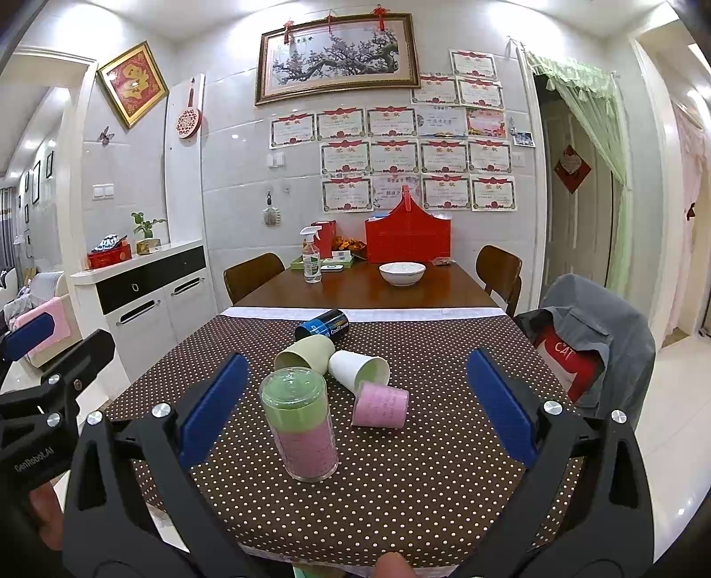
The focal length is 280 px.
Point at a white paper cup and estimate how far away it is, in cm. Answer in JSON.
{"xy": [351, 368], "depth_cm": 40.3}
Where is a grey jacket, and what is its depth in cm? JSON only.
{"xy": [591, 318], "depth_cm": 54.1}
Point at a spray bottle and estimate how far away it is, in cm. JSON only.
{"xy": [312, 255], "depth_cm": 105.0}
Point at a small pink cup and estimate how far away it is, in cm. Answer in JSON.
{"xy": [381, 406], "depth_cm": 32.7}
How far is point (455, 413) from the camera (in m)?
0.356
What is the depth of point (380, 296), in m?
0.875
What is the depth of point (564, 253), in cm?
195.4
